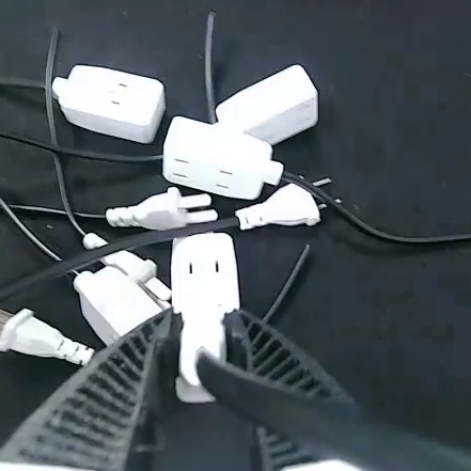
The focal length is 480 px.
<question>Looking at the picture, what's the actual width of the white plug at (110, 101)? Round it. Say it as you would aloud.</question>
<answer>three centimetres</answer>
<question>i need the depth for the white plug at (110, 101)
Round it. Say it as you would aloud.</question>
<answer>twenty-five centimetres</answer>
